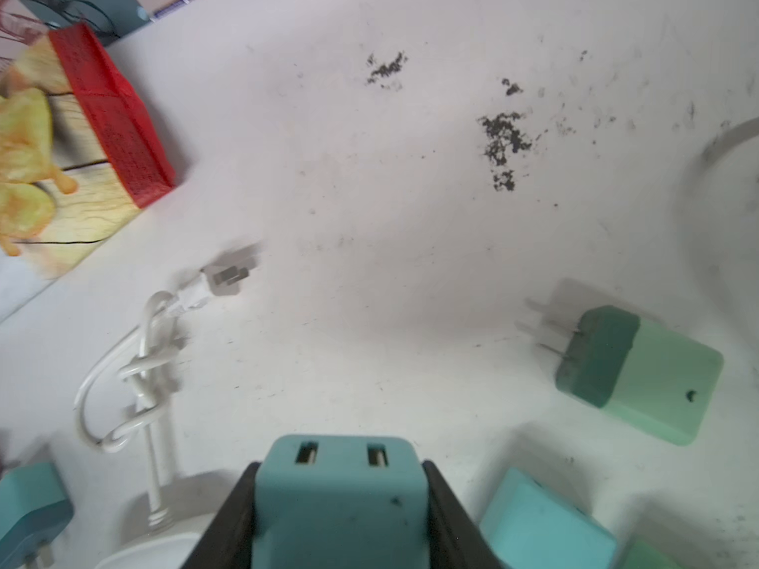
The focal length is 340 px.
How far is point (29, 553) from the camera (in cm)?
21.2
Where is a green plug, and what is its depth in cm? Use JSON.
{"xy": [636, 369], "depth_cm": 13.8}
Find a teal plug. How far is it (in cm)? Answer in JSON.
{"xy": [341, 495], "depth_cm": 7.5}
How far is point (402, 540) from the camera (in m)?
0.07
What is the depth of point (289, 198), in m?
0.23
